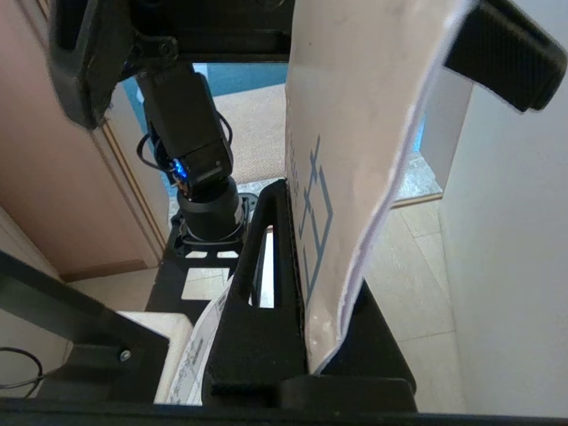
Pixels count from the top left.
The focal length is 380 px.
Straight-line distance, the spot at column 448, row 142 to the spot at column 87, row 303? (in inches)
45.8 inches.
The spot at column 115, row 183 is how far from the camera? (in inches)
39.6 inches.
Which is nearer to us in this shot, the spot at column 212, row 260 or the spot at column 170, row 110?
The spot at column 170, row 110.
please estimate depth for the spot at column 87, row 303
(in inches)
7.5 inches.
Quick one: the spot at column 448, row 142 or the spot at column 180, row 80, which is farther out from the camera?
The spot at column 448, row 142.
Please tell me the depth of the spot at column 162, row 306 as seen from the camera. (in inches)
19.8 inches.
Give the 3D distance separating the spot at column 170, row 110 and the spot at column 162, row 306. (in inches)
10.3 inches.
